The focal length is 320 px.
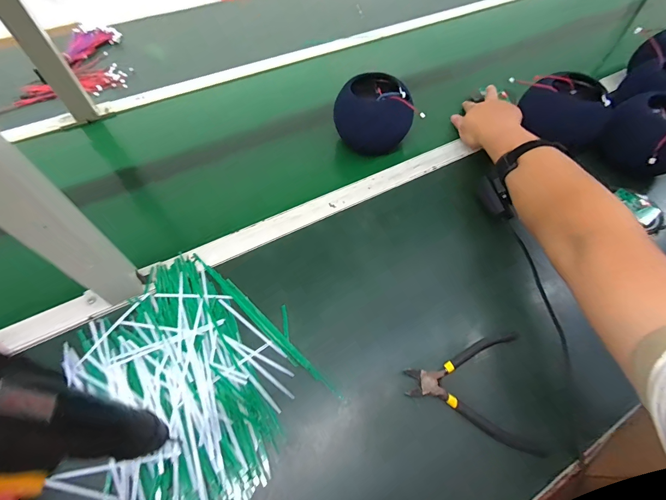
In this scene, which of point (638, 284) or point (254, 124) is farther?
point (254, 124)

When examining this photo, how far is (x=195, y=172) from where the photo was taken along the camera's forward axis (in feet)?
3.10

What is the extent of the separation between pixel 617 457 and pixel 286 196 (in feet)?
3.37

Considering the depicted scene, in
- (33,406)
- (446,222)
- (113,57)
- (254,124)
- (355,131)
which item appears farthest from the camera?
(254,124)

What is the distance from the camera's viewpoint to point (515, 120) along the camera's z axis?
50.5 centimetres

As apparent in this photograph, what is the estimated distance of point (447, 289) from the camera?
1.468ft

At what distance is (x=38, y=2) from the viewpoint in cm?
161.8

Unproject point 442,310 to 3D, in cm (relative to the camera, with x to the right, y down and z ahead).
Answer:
(14.9, 8.2, 43.4)

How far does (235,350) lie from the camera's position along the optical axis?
0.37m

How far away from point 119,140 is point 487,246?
83.5 cm

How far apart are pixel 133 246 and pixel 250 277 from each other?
0.58 metres

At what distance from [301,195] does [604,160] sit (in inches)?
33.37

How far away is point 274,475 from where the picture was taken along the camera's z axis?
312mm

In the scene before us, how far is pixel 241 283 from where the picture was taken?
42.8cm

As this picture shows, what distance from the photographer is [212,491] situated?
304mm

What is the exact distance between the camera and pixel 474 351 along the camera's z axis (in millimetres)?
392

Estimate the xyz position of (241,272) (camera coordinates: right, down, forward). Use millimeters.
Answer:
(-125, 31, 435)

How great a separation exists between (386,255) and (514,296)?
17.6 cm

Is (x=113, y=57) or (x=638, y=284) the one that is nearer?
(x=638, y=284)

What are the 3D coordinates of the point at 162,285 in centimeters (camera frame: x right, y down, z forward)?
(-22.1, 4.6, 41.6)

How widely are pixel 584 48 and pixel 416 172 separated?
110.7 centimetres

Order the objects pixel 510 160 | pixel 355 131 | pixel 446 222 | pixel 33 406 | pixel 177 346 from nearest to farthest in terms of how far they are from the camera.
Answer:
pixel 33 406, pixel 177 346, pixel 510 160, pixel 446 222, pixel 355 131

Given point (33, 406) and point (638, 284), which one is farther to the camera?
point (638, 284)
